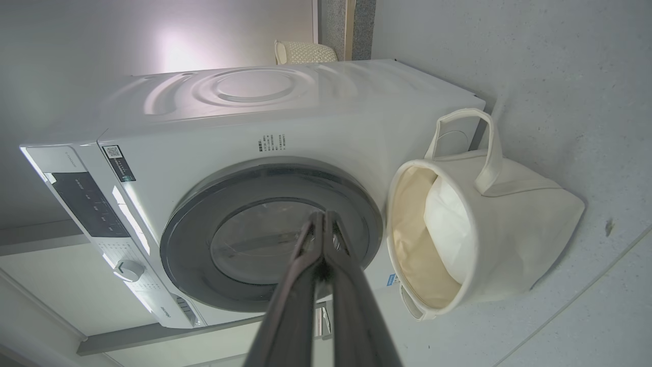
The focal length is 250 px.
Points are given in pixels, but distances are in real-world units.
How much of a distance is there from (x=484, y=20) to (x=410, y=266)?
1.754ft

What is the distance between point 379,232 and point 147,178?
0.449 m

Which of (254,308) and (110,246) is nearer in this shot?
(110,246)

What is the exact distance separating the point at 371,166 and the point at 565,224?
312mm

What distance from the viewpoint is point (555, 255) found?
1.141 ft

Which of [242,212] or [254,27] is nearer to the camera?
[242,212]

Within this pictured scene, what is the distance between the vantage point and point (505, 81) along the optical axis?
0.454 m

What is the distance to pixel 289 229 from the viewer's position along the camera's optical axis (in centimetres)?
57.2

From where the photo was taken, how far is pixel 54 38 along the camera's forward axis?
939 mm

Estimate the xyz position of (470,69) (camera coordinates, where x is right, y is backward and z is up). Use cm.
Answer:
(31.4, -52.6, 24.3)

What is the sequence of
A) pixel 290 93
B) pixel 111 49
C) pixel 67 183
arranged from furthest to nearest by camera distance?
pixel 111 49, pixel 290 93, pixel 67 183

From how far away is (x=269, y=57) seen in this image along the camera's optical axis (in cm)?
117.9

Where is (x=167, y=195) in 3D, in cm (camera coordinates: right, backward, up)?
(-27.6, -44.3, -2.2)

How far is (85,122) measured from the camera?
0.417m

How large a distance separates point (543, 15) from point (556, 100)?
0.134 meters

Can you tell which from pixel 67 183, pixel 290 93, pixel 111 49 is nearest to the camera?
pixel 67 183

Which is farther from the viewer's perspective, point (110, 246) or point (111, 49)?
point (111, 49)

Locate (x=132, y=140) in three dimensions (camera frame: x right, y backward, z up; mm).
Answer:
(-288, -375, 64)

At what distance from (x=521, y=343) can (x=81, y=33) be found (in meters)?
1.740

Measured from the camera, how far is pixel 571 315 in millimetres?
402

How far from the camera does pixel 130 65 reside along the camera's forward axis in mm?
1066

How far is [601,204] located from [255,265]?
659 millimetres

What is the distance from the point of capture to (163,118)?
1.418 ft
